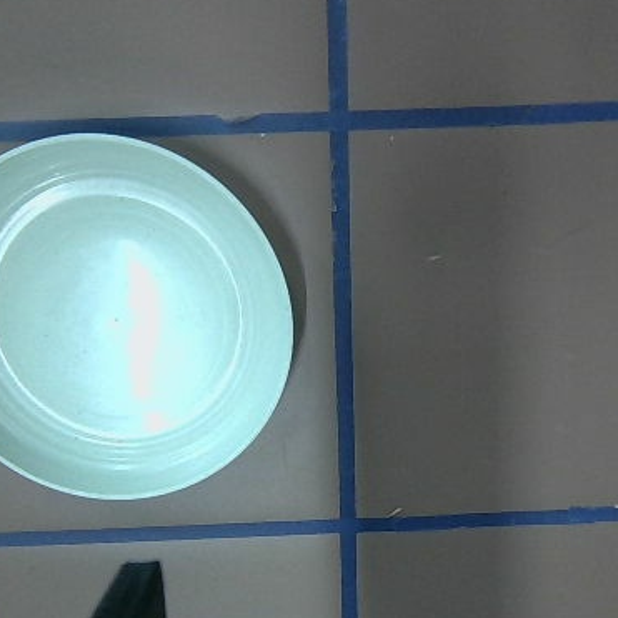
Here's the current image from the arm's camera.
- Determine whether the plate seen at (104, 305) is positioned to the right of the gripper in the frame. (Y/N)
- N
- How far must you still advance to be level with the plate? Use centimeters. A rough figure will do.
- 28 centimetres
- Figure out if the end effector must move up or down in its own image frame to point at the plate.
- Up
